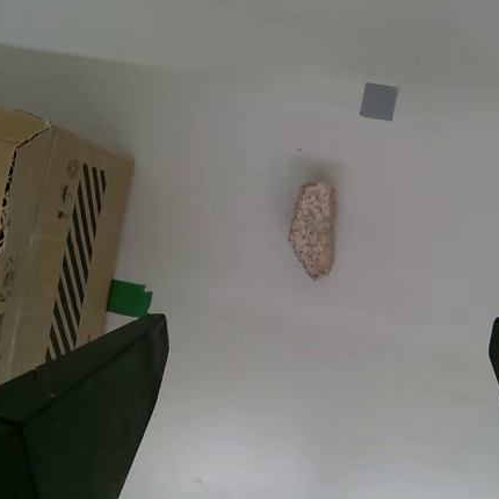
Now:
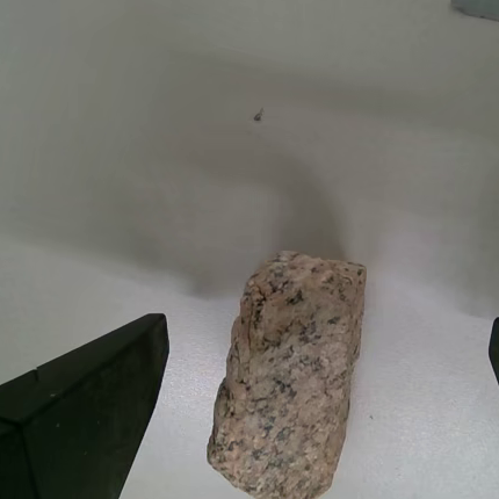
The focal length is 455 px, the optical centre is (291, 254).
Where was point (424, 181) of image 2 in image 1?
[355, 167]
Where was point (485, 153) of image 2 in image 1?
[374, 157]
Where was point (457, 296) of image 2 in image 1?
[370, 206]
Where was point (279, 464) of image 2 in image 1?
[310, 245]
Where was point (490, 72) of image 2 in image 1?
[373, 132]
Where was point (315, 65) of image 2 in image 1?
[317, 132]
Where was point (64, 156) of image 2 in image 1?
[232, 163]
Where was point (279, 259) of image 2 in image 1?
[308, 182]
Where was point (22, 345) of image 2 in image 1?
[210, 234]
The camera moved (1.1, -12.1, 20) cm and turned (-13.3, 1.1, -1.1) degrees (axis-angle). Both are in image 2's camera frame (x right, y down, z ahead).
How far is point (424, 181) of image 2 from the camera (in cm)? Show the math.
In image 1: (355, 167)
Lens distortion: small
Corrected for the turn = (355, 167) rotated by (13.3, -1.1, 1.1) degrees = (353, 52)
Disparity in y = 52 − 181 = -129 px
Pixels from centre = 52 − 254 = -202 px
Depth = (focal length × move down − pixels from centre × move ahead) / disparity = (455 × (-12.1) − (-202) × 20) / (-129) = (-5505.5 − (-4040)) / (-129) = -1465.5 / (-129) = 11.4 cm
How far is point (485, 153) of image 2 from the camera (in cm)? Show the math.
In image 1: (374, 157)
Lens distortion: small
Corrected for the turn = (374, 157) rotated by (13.3, -1.1, 1.1) degrees = (374, 41)
Disparity in y = 41 − 153 = -112 px
Pixels from centre = 41 − 254 = -213 px
Depth = (focal length × move down − pixels from centre × move ahead) / disparity = (455 × (-12.1) − (-213) × 20) / (-112) = (-5505.5 − (-4260)) / (-112) = -1245.5 / (-112) = 11.1 cm
